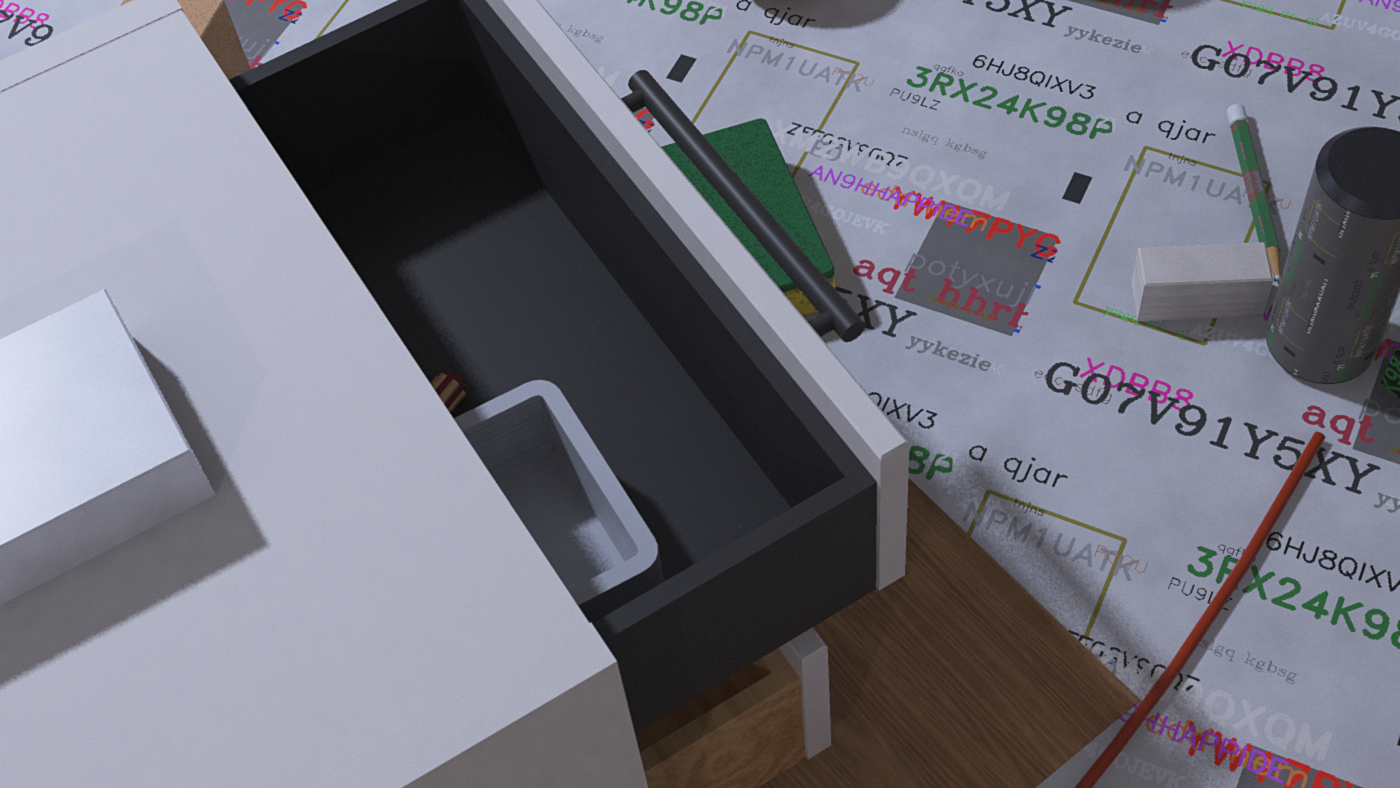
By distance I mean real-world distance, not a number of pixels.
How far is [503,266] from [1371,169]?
38.1 centimetres

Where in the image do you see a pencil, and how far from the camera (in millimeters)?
(1254,185), 974 millimeters

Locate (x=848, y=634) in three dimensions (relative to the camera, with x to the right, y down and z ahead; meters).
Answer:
(0.068, 0.110, 0.855)

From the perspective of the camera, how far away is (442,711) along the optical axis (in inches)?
22.71

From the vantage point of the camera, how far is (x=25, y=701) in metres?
0.590

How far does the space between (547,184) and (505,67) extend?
0.060 m

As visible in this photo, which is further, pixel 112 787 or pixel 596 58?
pixel 596 58

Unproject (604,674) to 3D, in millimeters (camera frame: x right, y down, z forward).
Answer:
(-30, 88, 584)

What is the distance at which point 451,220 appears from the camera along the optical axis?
0.836m

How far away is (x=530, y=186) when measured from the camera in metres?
0.844

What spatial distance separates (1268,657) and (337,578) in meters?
0.439

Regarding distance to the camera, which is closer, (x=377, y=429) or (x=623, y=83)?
(x=377, y=429)

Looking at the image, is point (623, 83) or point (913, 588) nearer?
point (913, 588)

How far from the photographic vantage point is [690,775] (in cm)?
75.0

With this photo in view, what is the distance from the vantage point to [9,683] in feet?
1.949

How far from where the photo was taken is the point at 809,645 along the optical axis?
728 millimetres

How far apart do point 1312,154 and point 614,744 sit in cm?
56.8

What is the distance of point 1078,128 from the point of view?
1.017 metres
